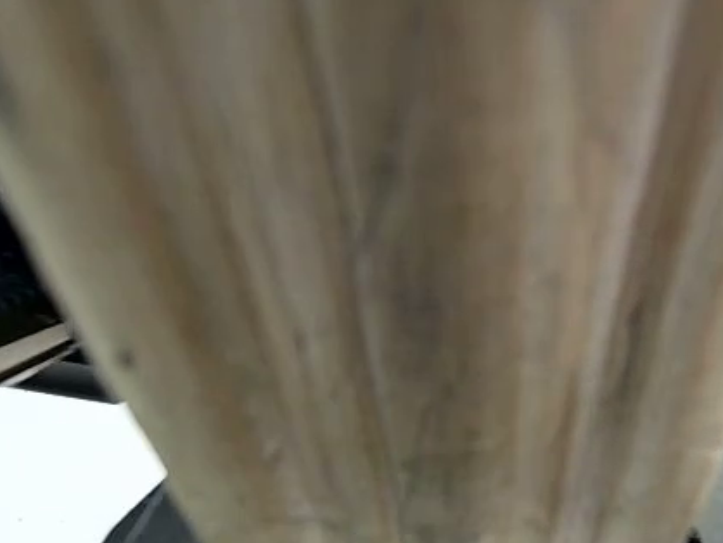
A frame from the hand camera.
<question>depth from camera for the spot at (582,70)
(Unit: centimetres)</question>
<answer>3.5</answer>
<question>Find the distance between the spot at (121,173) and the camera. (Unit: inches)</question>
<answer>1.7</answer>
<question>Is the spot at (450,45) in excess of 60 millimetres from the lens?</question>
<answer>No</answer>
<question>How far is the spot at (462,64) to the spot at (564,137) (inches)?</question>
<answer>0.3</answer>
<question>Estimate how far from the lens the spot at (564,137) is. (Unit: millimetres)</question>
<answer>36</answer>
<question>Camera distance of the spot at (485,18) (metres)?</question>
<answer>0.035</answer>
